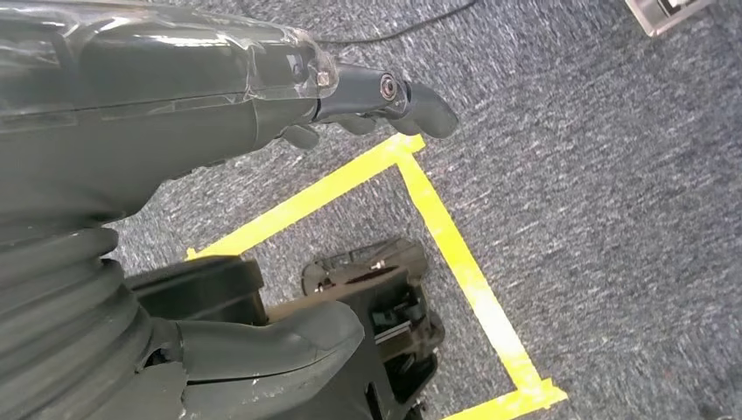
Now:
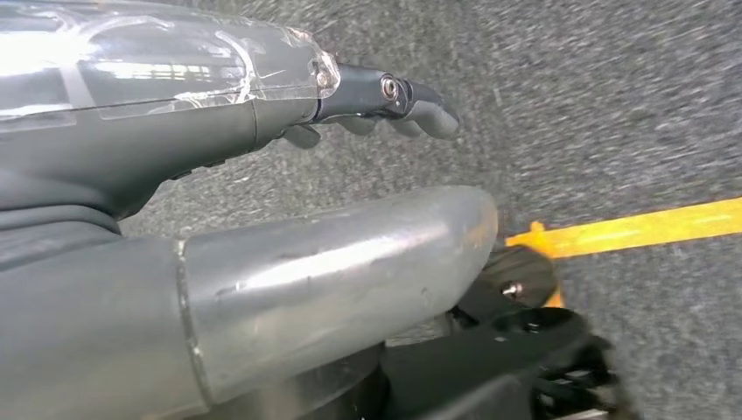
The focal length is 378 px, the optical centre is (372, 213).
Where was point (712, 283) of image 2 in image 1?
[522, 239]
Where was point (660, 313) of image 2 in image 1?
[494, 270]
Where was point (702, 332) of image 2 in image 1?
[522, 278]
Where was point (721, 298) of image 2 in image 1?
[529, 249]
